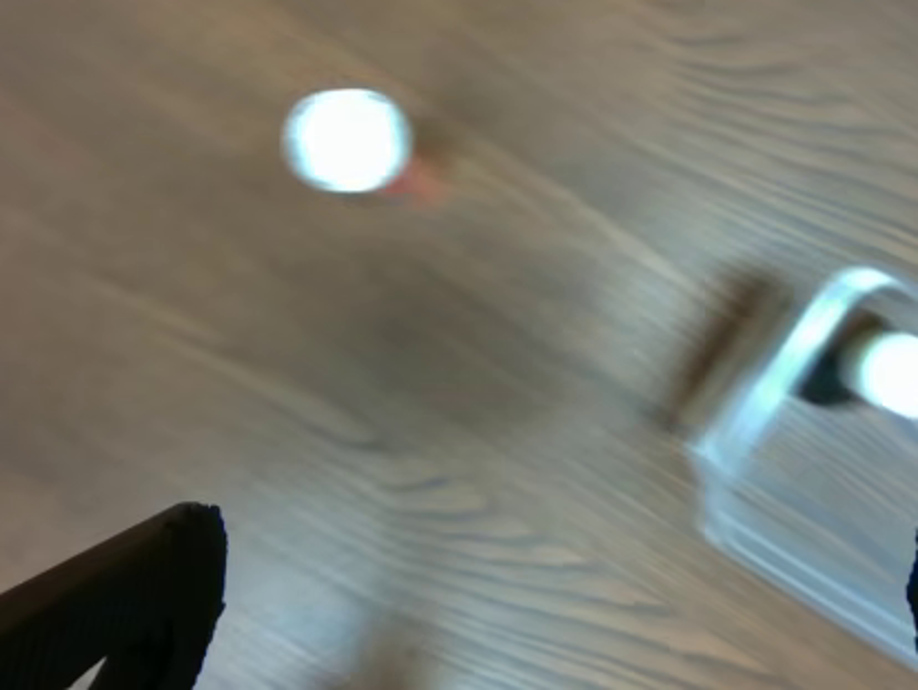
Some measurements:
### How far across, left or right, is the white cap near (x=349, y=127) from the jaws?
Left by 7.1 centimeters.

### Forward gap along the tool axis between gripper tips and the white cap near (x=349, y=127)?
About 16.4 centimeters.

